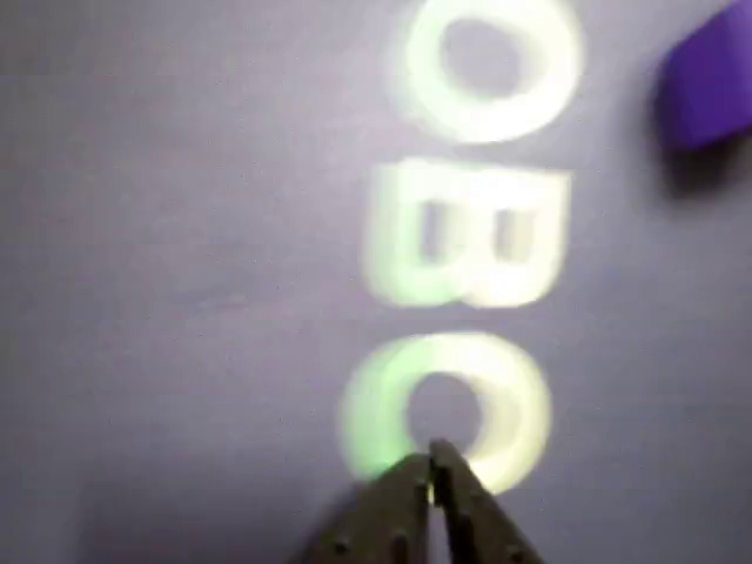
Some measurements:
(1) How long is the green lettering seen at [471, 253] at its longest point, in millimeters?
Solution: 58 millimeters
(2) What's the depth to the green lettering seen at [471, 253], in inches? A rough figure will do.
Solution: 5 inches
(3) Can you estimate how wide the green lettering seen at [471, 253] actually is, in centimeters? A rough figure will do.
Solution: 4 centimeters
